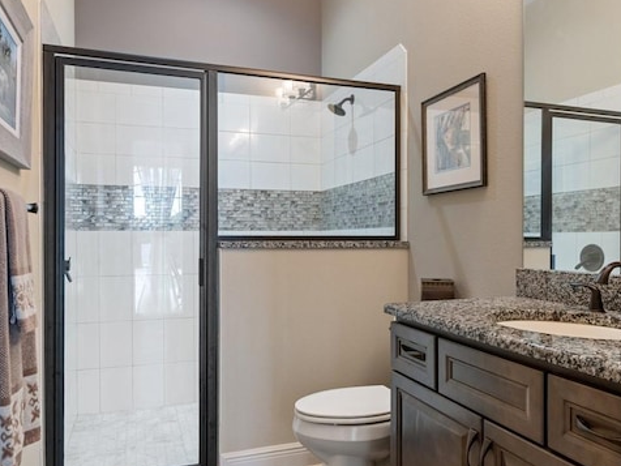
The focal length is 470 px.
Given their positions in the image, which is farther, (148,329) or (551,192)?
(148,329)

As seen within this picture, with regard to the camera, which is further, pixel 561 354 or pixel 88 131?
pixel 88 131

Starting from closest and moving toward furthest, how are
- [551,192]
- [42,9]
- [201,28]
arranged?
[551,192], [42,9], [201,28]

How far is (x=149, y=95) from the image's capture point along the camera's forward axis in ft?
7.81

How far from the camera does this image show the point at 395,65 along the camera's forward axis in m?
2.65

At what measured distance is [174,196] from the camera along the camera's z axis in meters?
2.36

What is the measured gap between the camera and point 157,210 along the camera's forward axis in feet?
7.74

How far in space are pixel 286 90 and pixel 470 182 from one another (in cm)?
115

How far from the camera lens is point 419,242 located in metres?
2.41

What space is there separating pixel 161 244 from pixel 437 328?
5.12 feet

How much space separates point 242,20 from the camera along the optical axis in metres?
3.48

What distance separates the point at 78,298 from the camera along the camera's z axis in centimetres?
225

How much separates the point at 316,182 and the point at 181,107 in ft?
2.82

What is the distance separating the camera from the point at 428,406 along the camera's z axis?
1349 millimetres

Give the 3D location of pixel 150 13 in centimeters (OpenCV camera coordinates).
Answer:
(-110, -150, 325)

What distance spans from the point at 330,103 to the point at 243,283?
4.02 feet

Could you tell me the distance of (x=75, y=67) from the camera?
214 centimetres

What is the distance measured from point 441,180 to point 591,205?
2.52 ft

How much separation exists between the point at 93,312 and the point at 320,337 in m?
1.14

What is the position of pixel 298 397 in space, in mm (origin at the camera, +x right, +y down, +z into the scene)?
(-62, 825, 2348)

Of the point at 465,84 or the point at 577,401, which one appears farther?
the point at 465,84

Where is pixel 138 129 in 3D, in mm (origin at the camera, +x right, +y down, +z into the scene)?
(-888, -533, 2446)

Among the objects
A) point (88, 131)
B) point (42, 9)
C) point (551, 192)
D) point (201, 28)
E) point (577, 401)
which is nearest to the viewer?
point (577, 401)
